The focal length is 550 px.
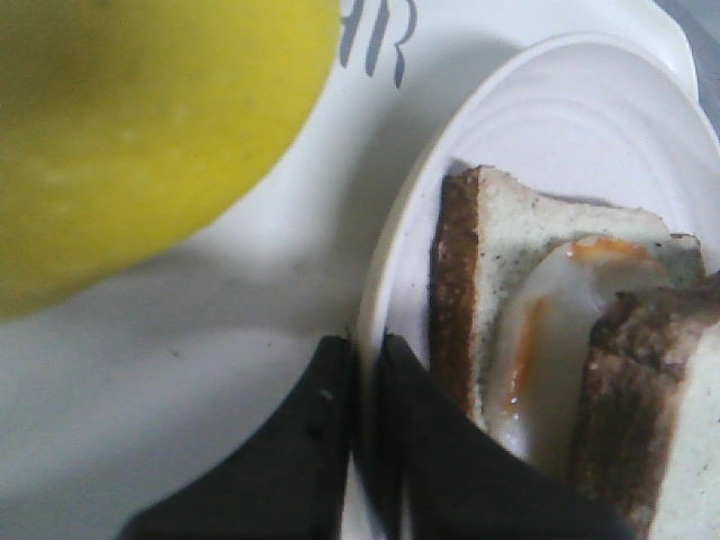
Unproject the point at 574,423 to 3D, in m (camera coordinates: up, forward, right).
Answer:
(-0.043, 0.133, 0.051)

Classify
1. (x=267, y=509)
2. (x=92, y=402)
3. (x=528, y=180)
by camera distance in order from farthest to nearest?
1. (x=528, y=180)
2. (x=92, y=402)
3. (x=267, y=509)

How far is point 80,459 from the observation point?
104 millimetres

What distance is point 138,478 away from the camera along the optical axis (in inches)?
4.38

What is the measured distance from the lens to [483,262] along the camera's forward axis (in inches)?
5.46

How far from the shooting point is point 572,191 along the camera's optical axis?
0.194 metres

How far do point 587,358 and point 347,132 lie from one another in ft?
0.281

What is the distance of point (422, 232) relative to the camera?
0.144 m

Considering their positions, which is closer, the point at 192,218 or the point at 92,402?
the point at 192,218

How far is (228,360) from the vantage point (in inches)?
4.96

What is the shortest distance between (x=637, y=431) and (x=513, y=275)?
0.045m

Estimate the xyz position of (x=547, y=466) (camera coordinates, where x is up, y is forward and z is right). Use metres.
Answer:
(-0.053, 0.134, 0.045)

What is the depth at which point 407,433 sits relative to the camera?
80 mm

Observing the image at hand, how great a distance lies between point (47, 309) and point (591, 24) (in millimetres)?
260

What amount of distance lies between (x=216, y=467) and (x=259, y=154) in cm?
4.1

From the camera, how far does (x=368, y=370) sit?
0.113 metres

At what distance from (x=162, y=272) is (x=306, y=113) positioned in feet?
0.175

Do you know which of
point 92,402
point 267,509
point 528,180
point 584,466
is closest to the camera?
point 267,509

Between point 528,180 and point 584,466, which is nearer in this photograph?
point 584,466

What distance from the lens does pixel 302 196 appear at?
0.468 ft

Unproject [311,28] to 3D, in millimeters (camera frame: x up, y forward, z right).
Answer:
(29, 75, -7)

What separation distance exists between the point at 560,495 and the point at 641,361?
0.230 feet
